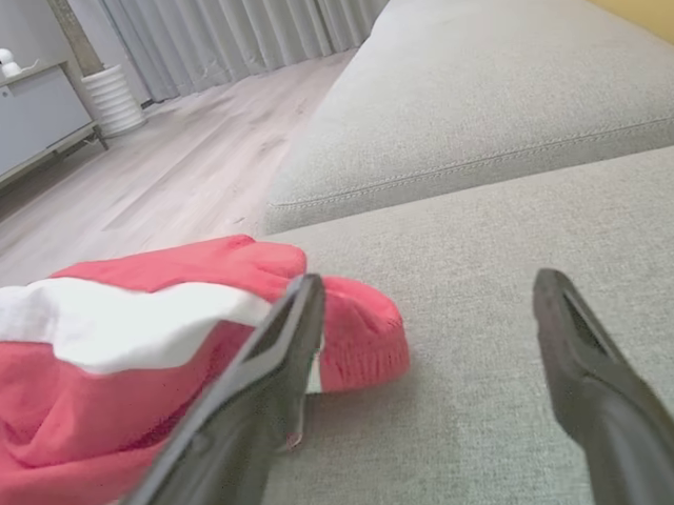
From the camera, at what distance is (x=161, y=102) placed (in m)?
3.952

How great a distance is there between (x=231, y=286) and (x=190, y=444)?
105mm

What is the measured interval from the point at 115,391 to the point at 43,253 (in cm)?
189.2

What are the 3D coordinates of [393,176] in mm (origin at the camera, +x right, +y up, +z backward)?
(60, 81, -548)

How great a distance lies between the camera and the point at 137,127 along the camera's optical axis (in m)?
3.361

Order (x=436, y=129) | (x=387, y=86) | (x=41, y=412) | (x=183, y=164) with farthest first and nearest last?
(x=183, y=164)
(x=387, y=86)
(x=436, y=129)
(x=41, y=412)

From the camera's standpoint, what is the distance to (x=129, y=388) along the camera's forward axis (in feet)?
0.596

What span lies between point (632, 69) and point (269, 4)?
3425mm

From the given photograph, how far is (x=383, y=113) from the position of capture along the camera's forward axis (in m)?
0.646

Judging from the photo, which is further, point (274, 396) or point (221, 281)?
point (221, 281)

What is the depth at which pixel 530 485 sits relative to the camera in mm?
161

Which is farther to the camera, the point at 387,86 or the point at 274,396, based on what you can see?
the point at 387,86

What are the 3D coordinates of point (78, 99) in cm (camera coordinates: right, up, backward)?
(-132.0, 79.5, -289.9)

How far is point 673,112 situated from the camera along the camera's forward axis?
0.459 m

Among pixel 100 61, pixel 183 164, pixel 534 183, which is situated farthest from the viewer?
pixel 100 61

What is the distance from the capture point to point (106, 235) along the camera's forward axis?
1796 millimetres

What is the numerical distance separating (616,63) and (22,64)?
3290mm

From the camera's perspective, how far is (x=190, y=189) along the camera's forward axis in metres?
1.909

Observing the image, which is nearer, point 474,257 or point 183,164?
point 474,257

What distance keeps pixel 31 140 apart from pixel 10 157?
15.6 centimetres

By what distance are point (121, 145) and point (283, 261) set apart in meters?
3.104

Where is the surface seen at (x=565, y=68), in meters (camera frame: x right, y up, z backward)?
(0.267, 0.217, -0.574)

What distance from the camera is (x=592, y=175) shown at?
1.086 ft
